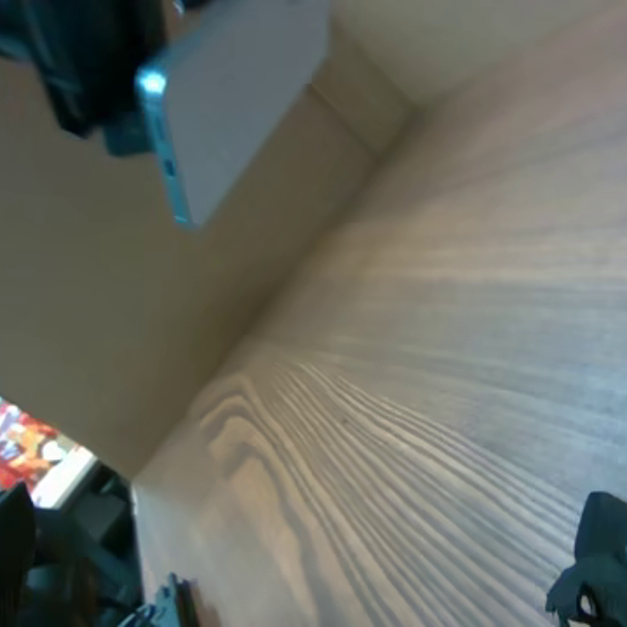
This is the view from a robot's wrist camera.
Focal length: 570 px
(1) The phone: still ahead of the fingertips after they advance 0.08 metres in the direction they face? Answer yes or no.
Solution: yes
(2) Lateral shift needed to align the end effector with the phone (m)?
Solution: 0.034 metres left
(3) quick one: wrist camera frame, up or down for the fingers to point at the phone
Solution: up
